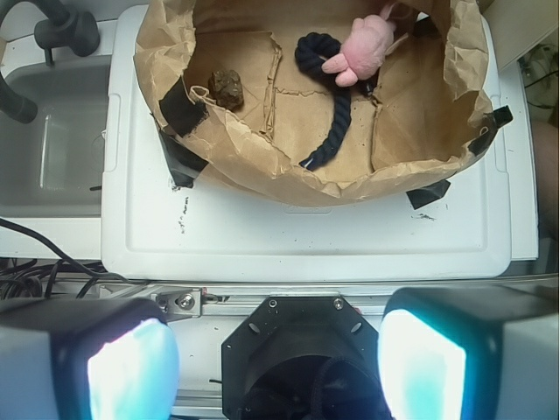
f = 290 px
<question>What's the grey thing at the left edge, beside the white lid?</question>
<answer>A sink basin</answer>
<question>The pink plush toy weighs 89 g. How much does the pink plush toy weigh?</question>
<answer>The pink plush toy weighs 89 g.</answer>
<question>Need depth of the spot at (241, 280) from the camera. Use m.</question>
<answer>around 0.280 m</answer>
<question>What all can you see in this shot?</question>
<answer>A brown paper container with black tape holding a dark rope, a pink plush toy and a brown lump, plus a white lid, a grey sink with a dark faucet, some cables and the gripper.</answer>
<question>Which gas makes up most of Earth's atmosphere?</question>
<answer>Nitrogen makes up most of Earth's atmosphere, at about 78 percent.</answer>
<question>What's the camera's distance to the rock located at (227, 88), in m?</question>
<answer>around 0.268 m</answer>
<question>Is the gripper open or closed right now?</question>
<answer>Open</answer>
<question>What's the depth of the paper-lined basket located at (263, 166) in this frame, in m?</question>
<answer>around 0.162 m</answer>
